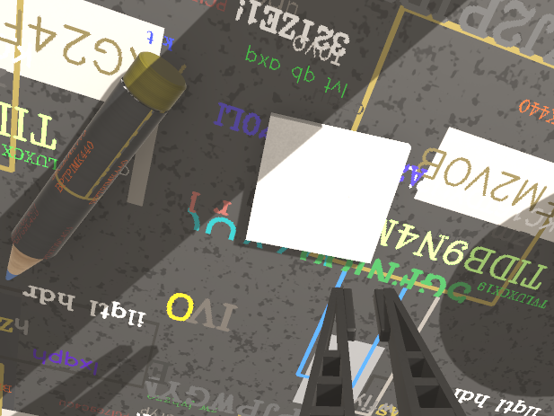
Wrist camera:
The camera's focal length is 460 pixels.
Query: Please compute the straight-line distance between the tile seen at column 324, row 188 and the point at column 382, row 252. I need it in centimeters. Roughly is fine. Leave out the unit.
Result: 4
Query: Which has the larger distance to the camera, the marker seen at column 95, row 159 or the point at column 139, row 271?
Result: point at column 139, row 271
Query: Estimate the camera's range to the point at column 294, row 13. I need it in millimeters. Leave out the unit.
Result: 153
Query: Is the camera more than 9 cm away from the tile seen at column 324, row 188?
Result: yes
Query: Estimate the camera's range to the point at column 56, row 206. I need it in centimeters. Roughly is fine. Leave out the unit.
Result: 17
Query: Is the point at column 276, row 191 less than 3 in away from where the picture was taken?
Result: no
